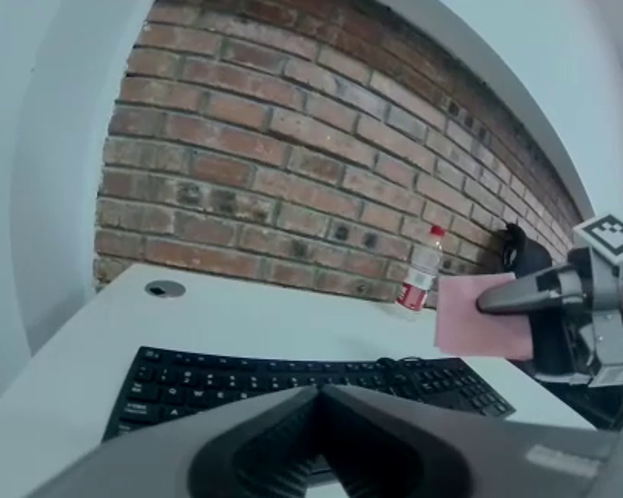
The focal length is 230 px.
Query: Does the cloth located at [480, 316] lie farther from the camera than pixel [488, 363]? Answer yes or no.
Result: No.
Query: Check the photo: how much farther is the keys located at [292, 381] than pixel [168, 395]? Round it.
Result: 5 cm.
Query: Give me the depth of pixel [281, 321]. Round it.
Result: 36 cm.
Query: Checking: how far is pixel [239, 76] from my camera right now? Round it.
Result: 39 cm.
